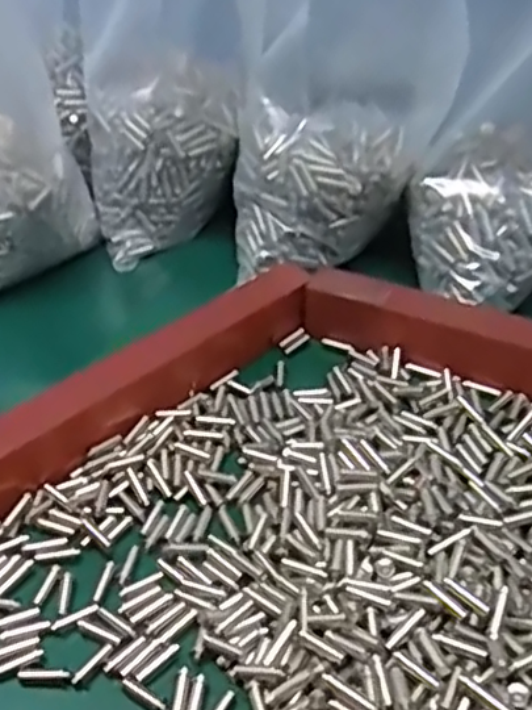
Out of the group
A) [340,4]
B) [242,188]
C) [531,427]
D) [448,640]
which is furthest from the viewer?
[242,188]

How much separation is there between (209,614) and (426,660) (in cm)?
9.1

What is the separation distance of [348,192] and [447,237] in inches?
2.64

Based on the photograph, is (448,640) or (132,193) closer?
(448,640)

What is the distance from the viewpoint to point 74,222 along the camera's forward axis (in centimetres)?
52.6

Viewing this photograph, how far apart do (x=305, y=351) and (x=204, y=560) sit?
165mm

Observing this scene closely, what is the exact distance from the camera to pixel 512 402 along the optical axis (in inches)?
16.76

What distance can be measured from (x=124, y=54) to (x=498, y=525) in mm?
391

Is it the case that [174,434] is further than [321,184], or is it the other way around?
[321,184]

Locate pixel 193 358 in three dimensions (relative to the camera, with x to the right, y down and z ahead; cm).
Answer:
(-4.1, 0.2, 42.7)

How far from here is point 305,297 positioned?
0.461m

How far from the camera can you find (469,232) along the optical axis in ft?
1.501

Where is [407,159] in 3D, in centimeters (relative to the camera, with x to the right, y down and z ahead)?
(8.7, -12.0, 47.9)

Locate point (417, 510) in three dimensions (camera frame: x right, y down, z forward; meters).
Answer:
(0.070, 0.072, 0.353)

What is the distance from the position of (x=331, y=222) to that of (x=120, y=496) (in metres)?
0.230

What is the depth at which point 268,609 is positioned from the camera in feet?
1.055

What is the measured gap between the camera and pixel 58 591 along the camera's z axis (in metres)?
0.335

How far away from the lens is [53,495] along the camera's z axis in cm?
37.3

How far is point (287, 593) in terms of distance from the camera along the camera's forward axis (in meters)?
0.324

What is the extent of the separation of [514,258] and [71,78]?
0.344m

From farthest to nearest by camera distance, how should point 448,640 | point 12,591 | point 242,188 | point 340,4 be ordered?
point 242,188 > point 340,4 > point 12,591 > point 448,640

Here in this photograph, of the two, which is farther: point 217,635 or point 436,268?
point 436,268

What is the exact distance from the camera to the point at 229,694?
29.8 centimetres
